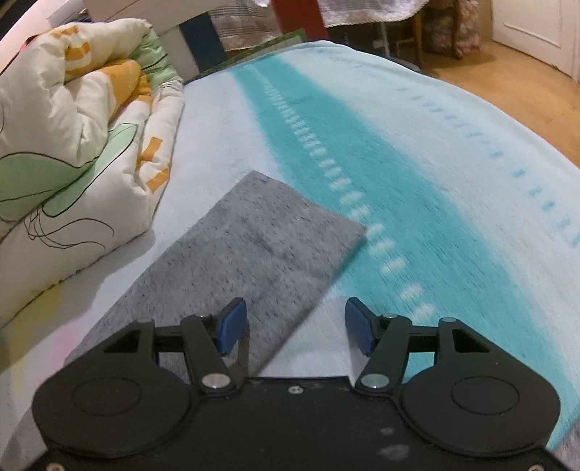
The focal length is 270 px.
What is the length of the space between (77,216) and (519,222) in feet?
1.270

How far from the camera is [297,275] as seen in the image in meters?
0.181

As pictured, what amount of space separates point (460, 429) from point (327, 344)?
4.66 inches

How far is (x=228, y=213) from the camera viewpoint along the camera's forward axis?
22.1 centimetres

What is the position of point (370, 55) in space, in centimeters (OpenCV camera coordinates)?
(13.8, -34.9, 40.7)

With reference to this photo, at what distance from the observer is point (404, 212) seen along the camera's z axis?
0.191 metres

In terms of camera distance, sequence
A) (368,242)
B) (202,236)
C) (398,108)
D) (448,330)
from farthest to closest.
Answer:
(398,108) > (202,236) > (368,242) > (448,330)

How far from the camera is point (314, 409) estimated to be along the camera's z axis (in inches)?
1.94

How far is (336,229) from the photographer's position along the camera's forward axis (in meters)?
0.193

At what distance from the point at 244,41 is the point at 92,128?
85.9cm

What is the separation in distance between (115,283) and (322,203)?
217mm

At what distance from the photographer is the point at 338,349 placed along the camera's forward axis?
148 millimetres

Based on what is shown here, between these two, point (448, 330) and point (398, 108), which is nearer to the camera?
point (448, 330)

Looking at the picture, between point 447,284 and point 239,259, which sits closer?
point 447,284

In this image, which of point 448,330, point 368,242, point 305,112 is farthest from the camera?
point 305,112

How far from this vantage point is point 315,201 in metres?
0.220

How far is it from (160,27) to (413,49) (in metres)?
1.318

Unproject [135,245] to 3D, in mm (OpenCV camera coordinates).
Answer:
(-171, 3, 252)

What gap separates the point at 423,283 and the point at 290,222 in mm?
106

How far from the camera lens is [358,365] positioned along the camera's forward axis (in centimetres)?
13.9

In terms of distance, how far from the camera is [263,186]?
232 mm

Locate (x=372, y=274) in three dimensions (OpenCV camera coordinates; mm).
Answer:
(49, 21, 170)

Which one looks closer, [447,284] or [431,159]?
[447,284]
